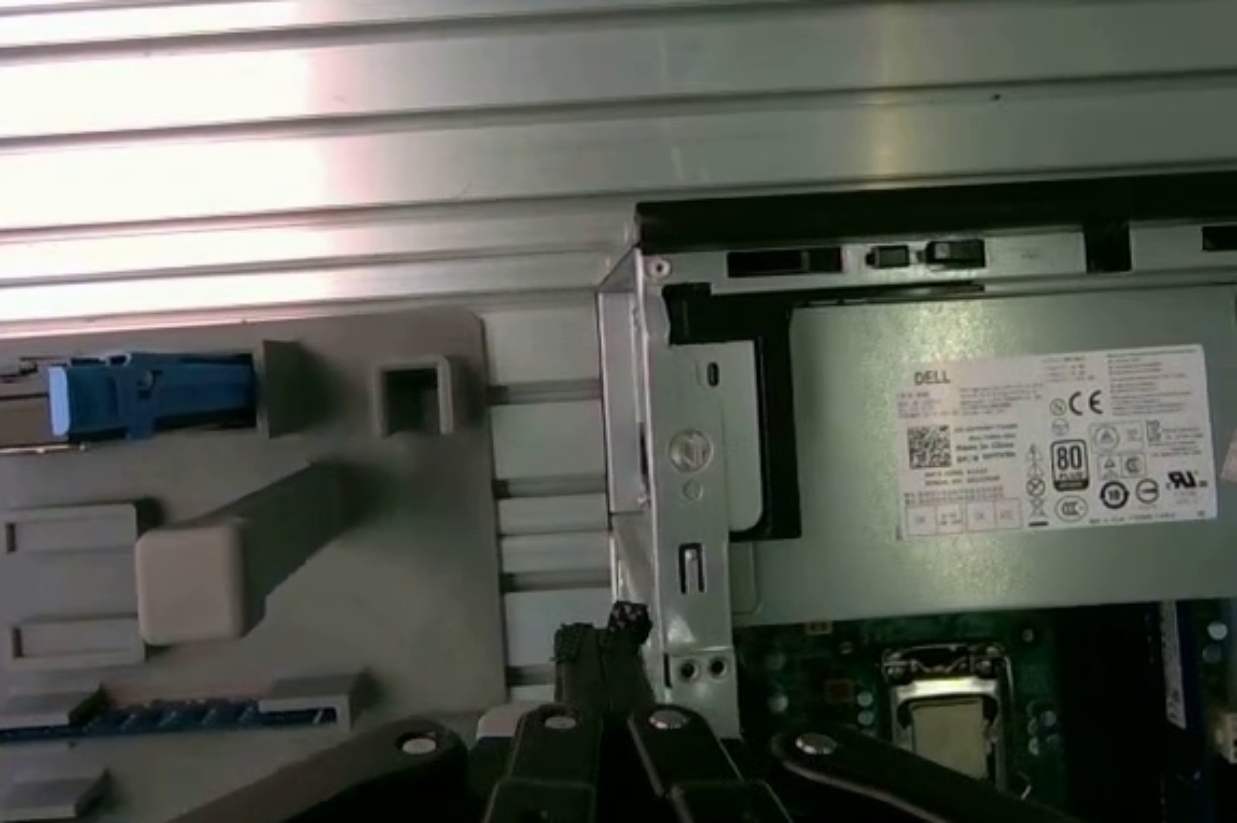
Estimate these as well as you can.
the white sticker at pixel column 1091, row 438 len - 77 millimetres
